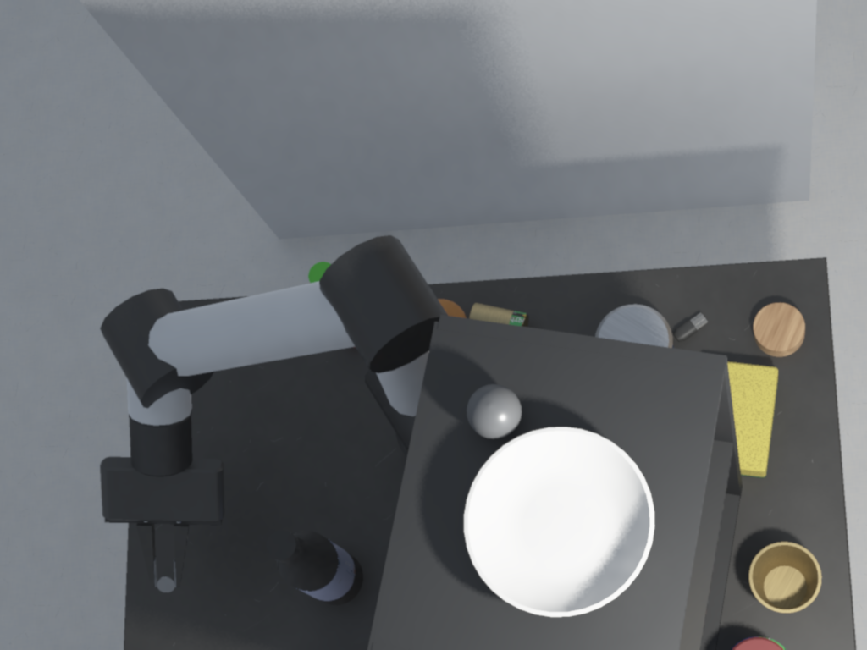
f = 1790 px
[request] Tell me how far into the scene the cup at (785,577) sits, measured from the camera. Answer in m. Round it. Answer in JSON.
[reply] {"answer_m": 1.9}
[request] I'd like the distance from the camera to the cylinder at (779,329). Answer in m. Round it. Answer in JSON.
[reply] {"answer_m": 1.9}
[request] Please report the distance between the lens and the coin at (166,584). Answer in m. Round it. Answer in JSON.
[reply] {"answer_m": 1.9}
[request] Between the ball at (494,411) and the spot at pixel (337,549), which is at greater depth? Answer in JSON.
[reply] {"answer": "spot at pixel (337,549)"}
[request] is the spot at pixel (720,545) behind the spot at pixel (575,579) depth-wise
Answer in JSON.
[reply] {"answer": true}
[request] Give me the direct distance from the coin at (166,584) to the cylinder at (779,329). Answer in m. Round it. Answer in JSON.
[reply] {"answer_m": 0.7}
